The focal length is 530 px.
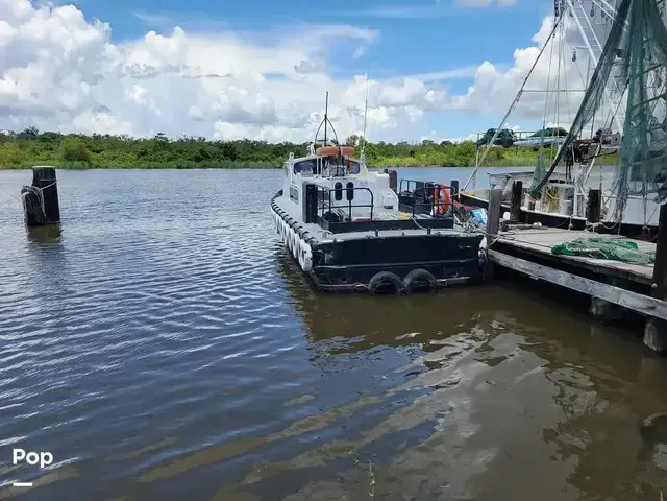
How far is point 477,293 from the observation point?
1155 cm

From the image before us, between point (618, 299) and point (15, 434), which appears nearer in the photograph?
point (15, 434)

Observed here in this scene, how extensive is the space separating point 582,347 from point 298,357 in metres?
4.54

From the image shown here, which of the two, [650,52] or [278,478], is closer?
[278,478]

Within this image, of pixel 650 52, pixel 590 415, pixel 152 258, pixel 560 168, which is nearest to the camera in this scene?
pixel 590 415

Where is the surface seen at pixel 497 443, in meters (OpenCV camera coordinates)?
(1.75, 2.05, 5.64)

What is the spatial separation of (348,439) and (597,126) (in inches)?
428

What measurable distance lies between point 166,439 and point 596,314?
768 cm

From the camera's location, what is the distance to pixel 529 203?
18578 millimetres

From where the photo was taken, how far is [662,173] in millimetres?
7770

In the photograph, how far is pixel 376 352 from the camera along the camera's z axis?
836 centimetres

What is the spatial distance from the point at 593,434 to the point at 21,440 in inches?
247

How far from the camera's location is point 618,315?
937 centimetres

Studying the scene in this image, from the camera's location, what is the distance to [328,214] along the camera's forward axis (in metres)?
12.3

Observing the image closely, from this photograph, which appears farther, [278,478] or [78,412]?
[78,412]

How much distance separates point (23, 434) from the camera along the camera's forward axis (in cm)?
590

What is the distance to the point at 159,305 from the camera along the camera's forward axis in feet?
35.2

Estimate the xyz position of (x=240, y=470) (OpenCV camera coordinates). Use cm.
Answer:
(-91, 215, 518)

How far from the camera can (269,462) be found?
5.31 meters

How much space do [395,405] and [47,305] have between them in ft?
25.8

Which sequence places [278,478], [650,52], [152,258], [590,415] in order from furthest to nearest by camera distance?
1. [152,258]
2. [650,52]
3. [590,415]
4. [278,478]

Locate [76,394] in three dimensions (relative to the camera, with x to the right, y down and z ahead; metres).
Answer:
(-3.34, 1.86, 6.87)

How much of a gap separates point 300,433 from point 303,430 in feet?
0.25
